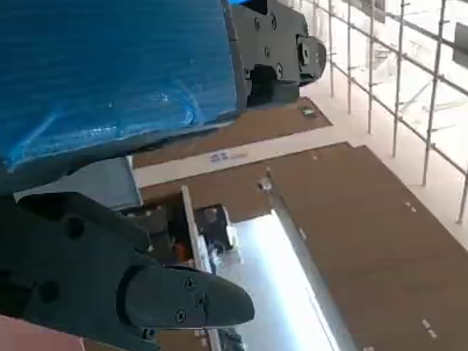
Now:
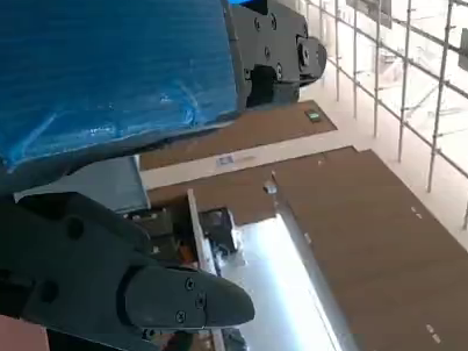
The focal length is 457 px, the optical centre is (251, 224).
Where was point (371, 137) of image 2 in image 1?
[365, 133]
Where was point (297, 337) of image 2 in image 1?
[294, 334]
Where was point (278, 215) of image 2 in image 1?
[273, 212]
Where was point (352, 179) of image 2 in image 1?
[347, 175]
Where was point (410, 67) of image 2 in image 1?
[404, 62]
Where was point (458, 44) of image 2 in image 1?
[451, 39]
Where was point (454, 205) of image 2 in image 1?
[449, 199]
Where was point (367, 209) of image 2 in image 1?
[362, 205]
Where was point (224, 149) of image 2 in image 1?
[219, 146]
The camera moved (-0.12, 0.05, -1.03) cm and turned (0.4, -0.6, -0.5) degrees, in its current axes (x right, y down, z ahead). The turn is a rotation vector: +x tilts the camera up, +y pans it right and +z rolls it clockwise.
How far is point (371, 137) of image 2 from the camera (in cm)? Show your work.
In image 1: (365, 133)
Lens distortion: small
With the camera's turn undone = (365, 133) rotated by (-0.4, 0.6, 0.5) degrees = (371, 137)
Shift in x = 371 - 371 = 0 px, too small to triangulate
Estimated depth ~ 393.4 cm
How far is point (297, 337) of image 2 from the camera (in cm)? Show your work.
In image 1: (294, 334)
Lens distortion: small
With the camera's turn undone = (294, 334) rotated by (-0.4, 0.6, 0.5) degrees = (298, 338)
Shift in x = 298 - 297 = 1 px, too small to triangulate
Estimated depth ~ 253.3 cm
